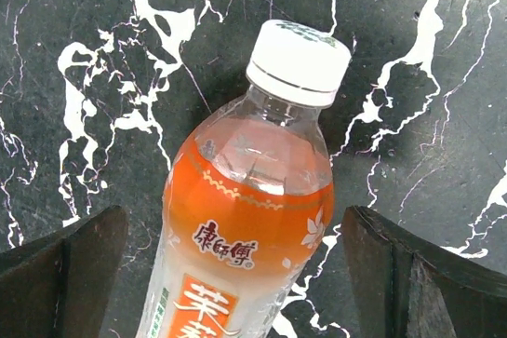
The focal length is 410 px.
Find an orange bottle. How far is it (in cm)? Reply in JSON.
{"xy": [247, 209], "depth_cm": 12.6}
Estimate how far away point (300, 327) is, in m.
0.234
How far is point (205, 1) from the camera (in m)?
0.161
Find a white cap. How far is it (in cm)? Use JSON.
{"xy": [300, 60], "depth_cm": 11.9}
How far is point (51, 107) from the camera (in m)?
0.202
